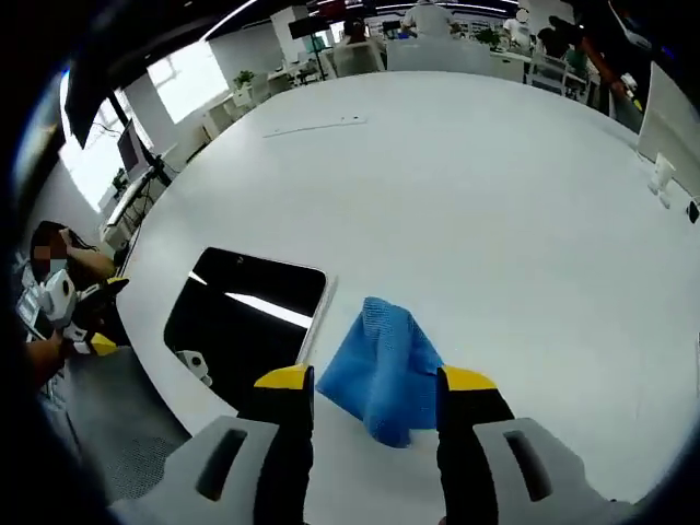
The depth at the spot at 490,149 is 0.291 meters.
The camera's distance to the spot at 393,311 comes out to 0.154 meters.
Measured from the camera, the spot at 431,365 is 0.147 meters away.
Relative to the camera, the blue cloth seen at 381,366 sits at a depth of 0.141 meters.
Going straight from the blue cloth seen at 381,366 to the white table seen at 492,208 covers 0.208 meters.
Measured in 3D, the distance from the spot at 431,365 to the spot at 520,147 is 0.378 meters.
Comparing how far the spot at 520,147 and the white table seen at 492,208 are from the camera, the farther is the spot at 520,147.
